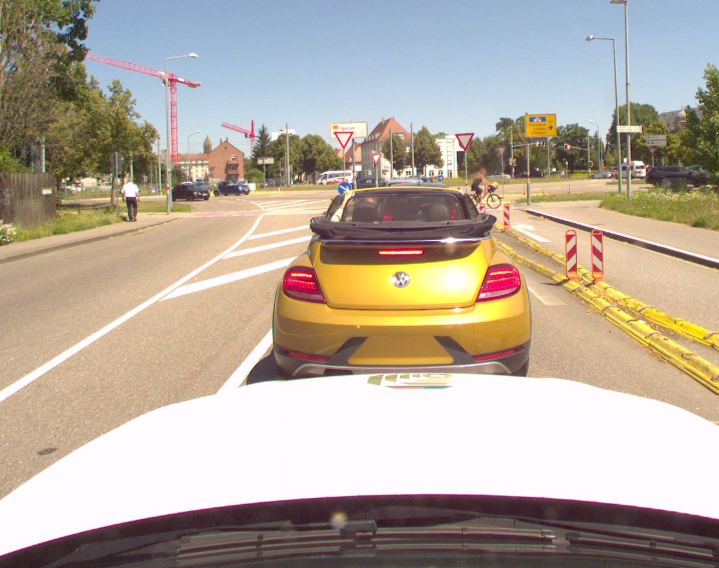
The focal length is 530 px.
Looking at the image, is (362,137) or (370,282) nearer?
(370,282)

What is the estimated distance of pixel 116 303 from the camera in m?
7.40

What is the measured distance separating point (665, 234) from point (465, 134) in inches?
423

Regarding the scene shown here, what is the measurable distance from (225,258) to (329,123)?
1523 centimetres

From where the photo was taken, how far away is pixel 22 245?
50.1 feet

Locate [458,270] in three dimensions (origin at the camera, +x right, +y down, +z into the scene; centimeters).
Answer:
(65, -9, 342)

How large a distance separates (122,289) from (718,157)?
23930 mm

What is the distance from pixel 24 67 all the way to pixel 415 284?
24172 mm

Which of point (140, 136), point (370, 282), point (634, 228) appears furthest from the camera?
point (140, 136)

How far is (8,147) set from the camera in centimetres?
1780

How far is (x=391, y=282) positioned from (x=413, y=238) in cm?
39

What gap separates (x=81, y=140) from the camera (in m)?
36.5

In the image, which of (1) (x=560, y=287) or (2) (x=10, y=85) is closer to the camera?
(1) (x=560, y=287)

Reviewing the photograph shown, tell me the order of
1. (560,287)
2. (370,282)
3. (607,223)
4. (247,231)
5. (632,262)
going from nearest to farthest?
(370,282), (560,287), (632,262), (607,223), (247,231)

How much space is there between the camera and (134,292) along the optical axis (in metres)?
8.05

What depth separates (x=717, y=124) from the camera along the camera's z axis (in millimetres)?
20727

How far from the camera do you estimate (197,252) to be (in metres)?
12.5

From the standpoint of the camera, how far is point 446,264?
3475 mm

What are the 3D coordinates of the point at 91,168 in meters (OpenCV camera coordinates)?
(-20.30, -8.95, 41.38)

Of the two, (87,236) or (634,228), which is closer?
(634,228)

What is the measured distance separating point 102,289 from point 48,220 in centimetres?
1242

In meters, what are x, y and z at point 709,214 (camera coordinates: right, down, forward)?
(8.56, -1.61, 12.13)

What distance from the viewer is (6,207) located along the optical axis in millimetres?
16815
